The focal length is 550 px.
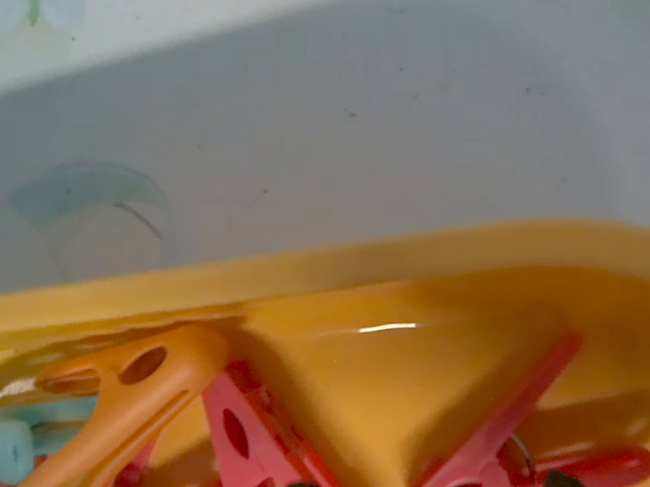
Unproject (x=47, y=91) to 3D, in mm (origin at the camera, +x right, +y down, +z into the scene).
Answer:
(-87, -47, 193)

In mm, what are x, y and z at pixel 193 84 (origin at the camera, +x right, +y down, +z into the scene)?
(-38, -45, 172)

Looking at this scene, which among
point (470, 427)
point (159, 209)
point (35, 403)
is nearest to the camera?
point (470, 427)

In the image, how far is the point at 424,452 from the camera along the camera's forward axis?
0.13 meters

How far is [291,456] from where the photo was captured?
12.2 cm

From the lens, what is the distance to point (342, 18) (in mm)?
153

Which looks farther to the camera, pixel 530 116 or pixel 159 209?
pixel 159 209

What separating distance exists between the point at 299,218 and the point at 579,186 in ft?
0.25

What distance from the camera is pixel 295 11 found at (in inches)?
6.25

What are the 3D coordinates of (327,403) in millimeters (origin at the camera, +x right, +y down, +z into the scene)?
(2, 35, 136)

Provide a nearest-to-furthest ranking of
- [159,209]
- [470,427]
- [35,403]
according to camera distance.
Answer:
[470,427] < [35,403] < [159,209]

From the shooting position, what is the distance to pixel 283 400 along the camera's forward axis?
135 millimetres

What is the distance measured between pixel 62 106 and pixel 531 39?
0.484 ft

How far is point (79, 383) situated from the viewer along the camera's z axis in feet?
0.46

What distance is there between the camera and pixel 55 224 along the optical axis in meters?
0.19

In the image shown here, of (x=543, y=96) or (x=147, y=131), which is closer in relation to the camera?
(x=543, y=96)

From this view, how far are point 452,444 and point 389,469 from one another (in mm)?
17

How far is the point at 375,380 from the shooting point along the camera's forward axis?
0.13m

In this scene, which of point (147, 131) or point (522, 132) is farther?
point (147, 131)

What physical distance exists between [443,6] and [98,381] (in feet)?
0.39

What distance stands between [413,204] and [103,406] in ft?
0.27

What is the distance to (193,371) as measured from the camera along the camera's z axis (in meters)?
0.12
